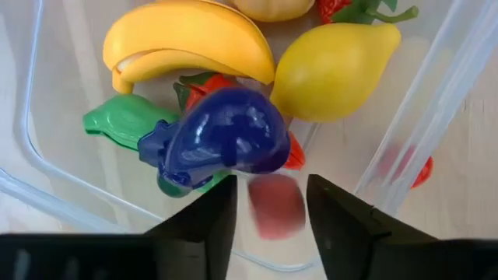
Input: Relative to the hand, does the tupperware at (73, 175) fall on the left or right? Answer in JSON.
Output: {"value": "left"}
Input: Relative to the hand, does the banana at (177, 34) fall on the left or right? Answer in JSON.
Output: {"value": "left"}
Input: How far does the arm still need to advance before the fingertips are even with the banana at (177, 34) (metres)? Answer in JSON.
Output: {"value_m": 0.036}
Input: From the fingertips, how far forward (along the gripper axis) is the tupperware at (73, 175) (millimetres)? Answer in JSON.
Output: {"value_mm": 67}
